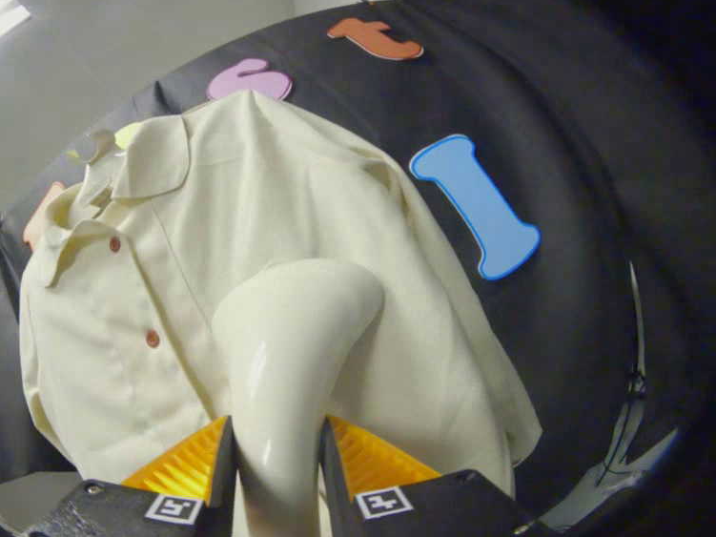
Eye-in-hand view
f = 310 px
Estimate, in the real 3D scene, the distance from the spot at pixel x=532, y=329 to the spot at pixel x=112, y=419. Give it in cm. Number only.
57
Give the depth of the spot at pixel x=130, y=419 relative to the camera. Give it in cm. Number only.
16
For this photo, is the spot at pixel x=313, y=116 or the spot at pixel x=95, y=323 closer to the camera?
spot at pixel x=95, y=323
